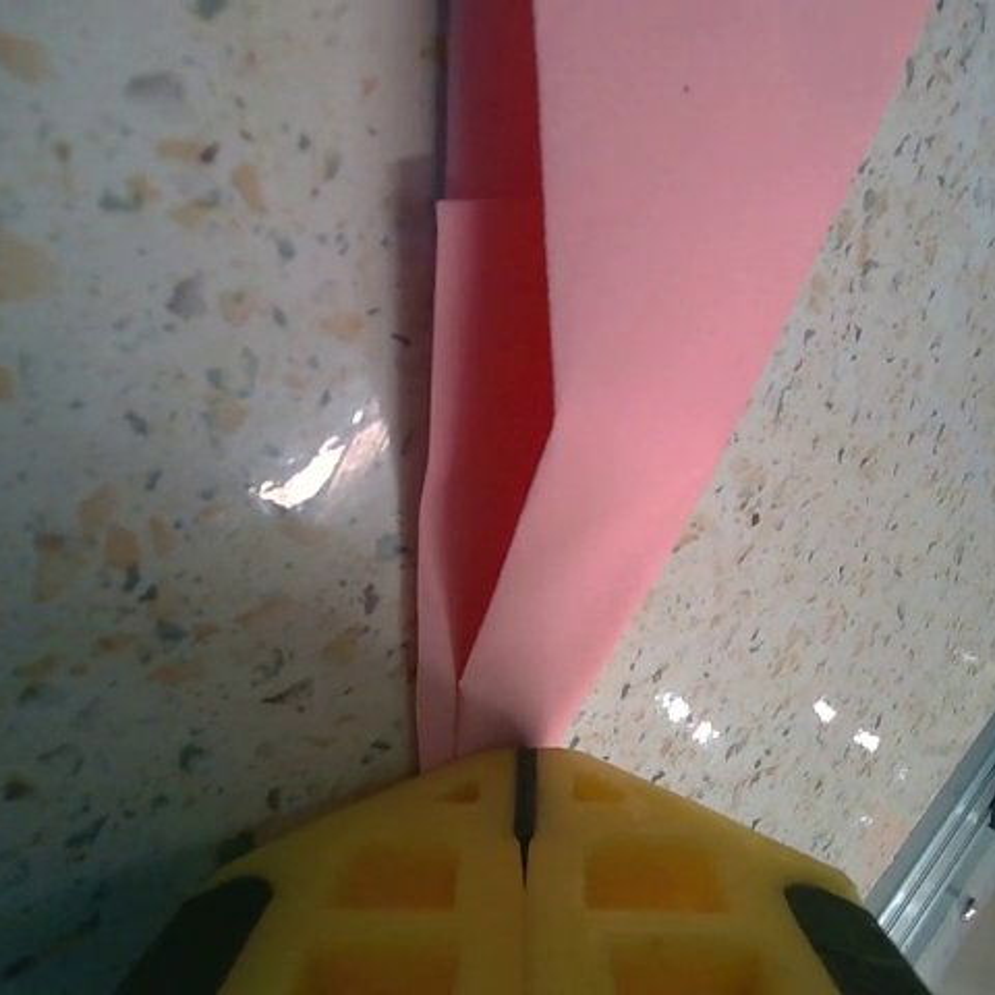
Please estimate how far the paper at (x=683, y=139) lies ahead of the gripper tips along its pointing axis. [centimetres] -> 1.6 centimetres
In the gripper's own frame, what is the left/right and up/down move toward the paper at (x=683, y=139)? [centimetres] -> right 1.4 centimetres, then up 6.8 centimetres
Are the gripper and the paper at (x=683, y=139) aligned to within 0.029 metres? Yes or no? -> no
